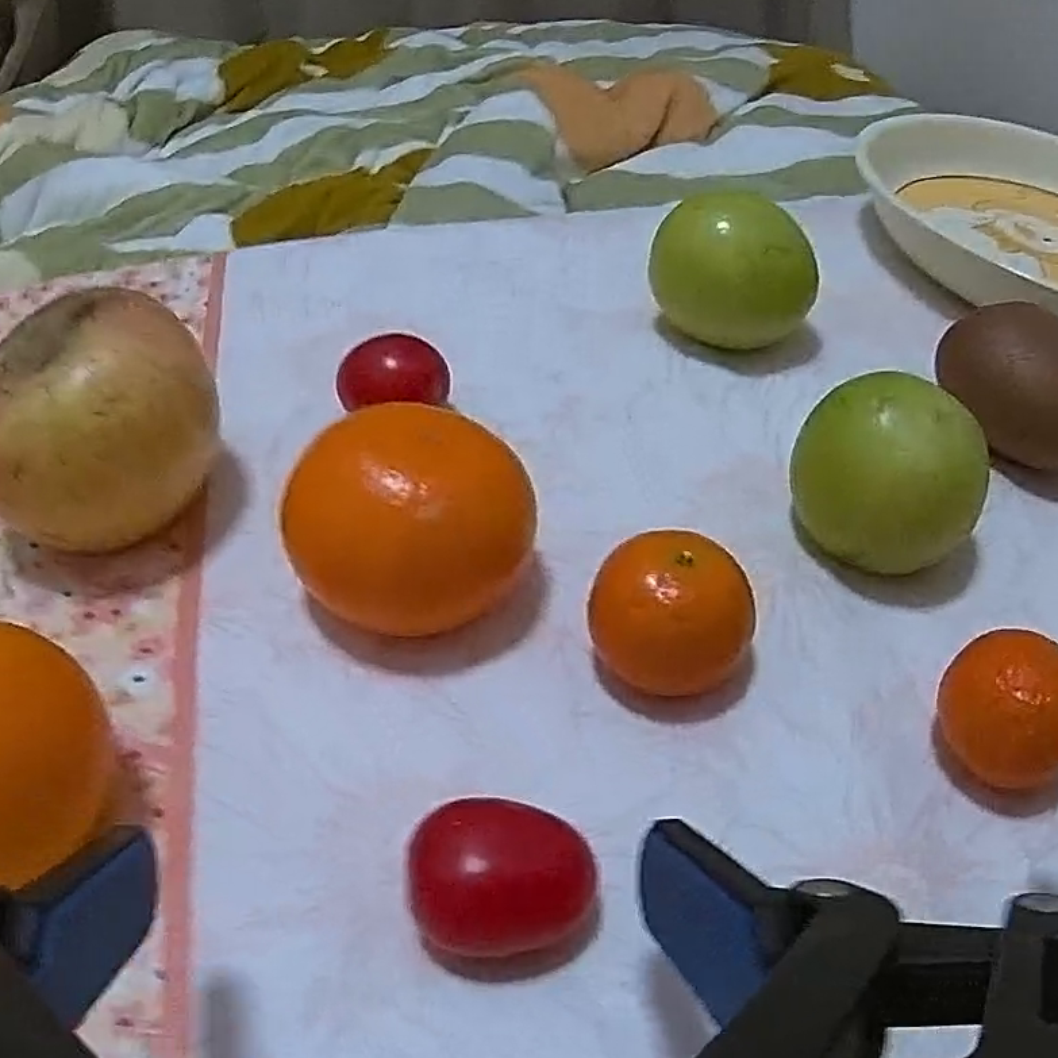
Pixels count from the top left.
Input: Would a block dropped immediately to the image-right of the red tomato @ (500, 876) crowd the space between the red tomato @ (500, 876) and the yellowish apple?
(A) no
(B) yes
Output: A
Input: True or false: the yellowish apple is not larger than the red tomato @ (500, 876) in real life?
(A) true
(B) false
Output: B
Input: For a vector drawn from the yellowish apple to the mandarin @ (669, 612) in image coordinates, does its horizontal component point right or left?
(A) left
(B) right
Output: B
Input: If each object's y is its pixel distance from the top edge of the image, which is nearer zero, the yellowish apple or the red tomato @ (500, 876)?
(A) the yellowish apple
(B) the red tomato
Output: A
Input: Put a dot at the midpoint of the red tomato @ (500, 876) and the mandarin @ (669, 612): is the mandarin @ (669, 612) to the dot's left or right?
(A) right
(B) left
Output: A
